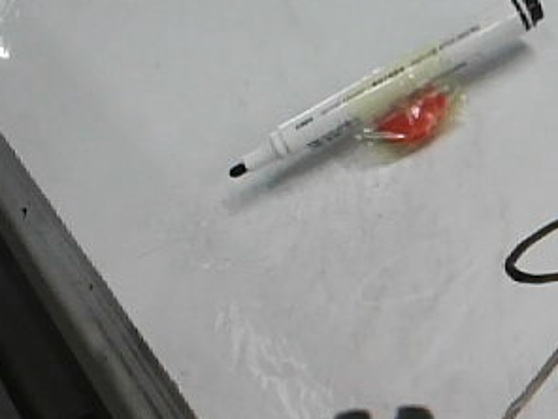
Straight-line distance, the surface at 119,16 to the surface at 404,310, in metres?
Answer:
Best guess: 0.249 metres.
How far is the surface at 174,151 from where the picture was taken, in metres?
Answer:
Around 0.428 metres.
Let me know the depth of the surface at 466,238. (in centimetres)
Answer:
Looks like 33.9 centimetres.
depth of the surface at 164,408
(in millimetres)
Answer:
Maybe 354 millimetres.
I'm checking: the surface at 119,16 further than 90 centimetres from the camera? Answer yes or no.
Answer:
no
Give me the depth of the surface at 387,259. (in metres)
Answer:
Roughly 0.349 metres.
